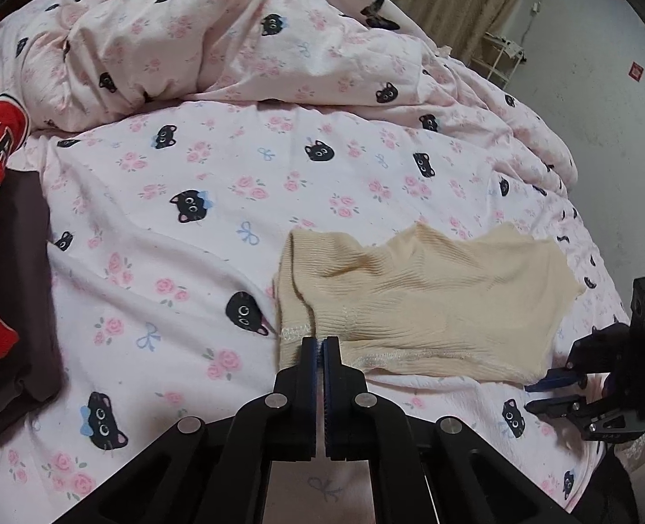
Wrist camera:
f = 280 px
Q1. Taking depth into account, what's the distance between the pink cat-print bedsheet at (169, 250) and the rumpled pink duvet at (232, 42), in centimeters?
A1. I get 25.1 centimeters.

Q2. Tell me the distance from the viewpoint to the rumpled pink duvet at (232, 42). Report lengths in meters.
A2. The rumpled pink duvet at (232, 42) sits about 0.228 meters away.

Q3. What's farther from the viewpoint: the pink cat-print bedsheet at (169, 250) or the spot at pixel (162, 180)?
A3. The more distant is the spot at pixel (162, 180).

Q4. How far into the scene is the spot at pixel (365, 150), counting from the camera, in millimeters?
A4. About 278 millimeters.

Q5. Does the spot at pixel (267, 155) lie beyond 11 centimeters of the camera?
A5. yes

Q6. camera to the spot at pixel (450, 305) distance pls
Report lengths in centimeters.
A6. Roughly 18.6 centimeters.

